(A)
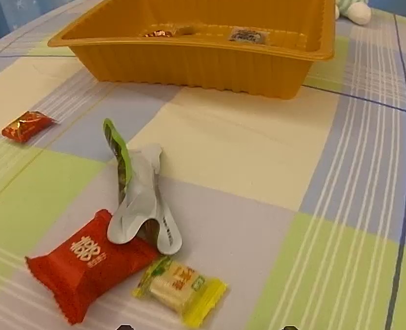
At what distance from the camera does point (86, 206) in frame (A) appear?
Point (86, 206) in frame (A) sits about 24.7cm away.

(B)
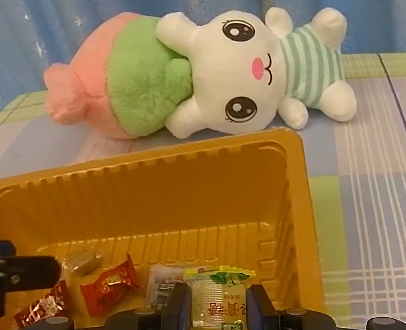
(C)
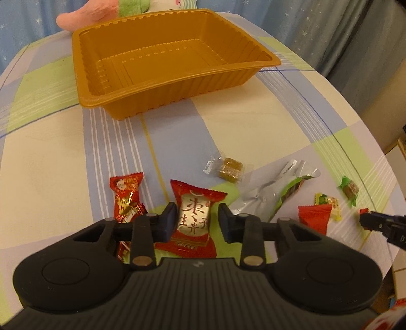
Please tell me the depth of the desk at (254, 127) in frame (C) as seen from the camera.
That's 24.4cm.

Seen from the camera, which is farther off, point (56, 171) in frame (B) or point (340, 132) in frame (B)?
The more distant is point (340, 132) in frame (B).

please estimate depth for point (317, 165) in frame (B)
34.9cm from the camera.

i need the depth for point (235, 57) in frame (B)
35.9cm or so.

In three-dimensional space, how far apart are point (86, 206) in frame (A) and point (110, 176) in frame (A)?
3.3cm

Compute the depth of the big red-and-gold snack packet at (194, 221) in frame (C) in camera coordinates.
About 14.2cm from the camera.

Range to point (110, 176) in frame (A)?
The camera is 26.9cm from point (110, 176) in frame (A).

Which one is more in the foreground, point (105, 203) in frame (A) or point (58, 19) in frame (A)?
Point (105, 203) in frame (A) is the nearer one.

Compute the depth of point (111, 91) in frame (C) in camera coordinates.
Maybe 23.6cm.

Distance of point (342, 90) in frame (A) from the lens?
Point (342, 90) in frame (A) sits about 35.3cm away.

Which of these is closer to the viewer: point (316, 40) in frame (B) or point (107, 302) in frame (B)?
point (107, 302) in frame (B)

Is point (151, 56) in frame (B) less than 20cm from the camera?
no

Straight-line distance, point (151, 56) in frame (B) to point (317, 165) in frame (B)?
About 19.0cm.

